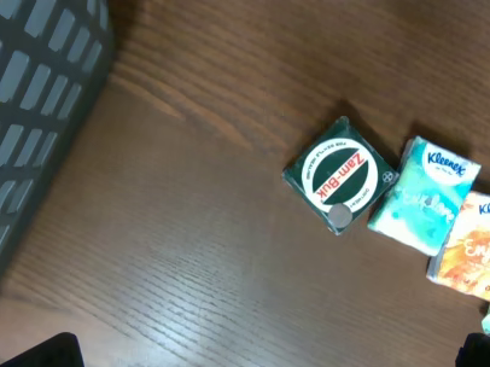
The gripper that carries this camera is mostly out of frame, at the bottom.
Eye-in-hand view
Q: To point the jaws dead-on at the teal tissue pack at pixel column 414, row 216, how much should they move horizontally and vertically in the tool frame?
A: right: 107 millimetres, down: 50 millimetres
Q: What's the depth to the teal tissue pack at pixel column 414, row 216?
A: roughly 281 millimetres
